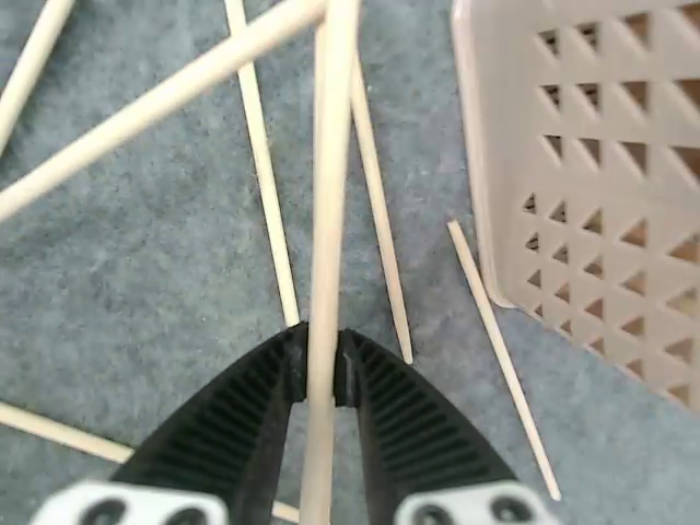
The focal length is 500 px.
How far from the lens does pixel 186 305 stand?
0.634 feet

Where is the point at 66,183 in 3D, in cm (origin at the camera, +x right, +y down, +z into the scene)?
(-9.3, -2.6, 16.7)

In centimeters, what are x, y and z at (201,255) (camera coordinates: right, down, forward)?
(-5.5, -0.2, 19.1)

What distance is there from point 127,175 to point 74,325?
5.7 centimetres

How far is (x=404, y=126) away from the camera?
20.5 centimetres

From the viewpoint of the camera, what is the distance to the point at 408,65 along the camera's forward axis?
199 mm

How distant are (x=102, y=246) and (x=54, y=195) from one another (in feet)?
0.074

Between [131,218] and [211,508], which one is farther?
[131,218]

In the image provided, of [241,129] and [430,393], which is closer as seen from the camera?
[430,393]

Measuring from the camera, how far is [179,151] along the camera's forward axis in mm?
179

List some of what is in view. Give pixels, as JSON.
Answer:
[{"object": "wooden chopstick", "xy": [331, 196]}]

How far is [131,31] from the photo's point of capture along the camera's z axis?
0.165 metres

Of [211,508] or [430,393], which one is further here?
[430,393]

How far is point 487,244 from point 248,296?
0.112 m

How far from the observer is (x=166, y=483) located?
0.080 m

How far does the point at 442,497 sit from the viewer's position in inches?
3.12

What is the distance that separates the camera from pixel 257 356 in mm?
117

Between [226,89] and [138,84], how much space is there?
3.0 cm
